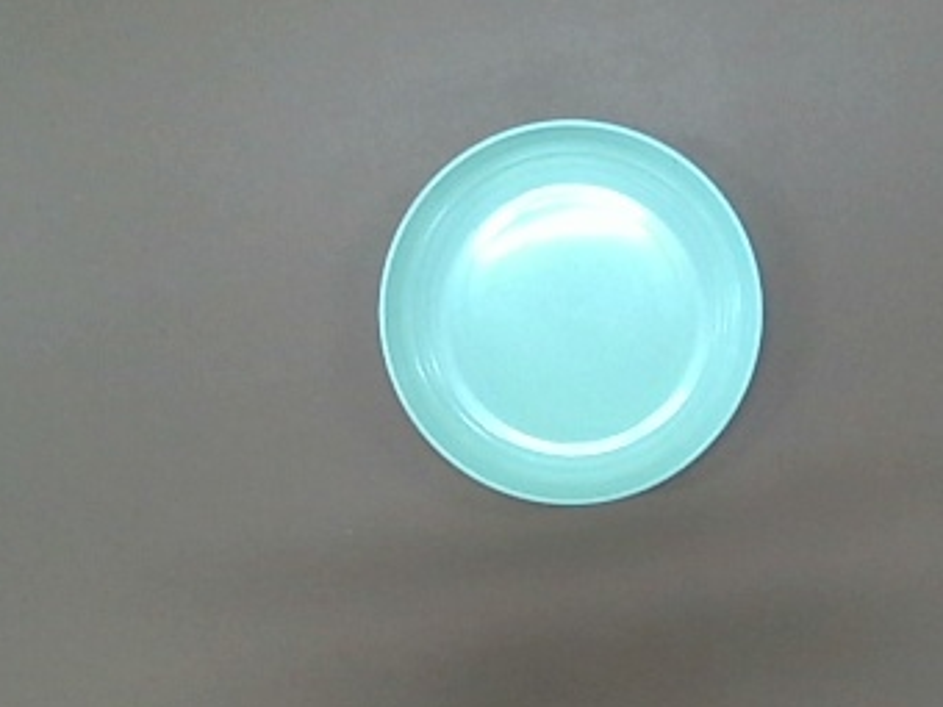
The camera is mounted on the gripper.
width across the green plate at (572,286)	7.7 inches
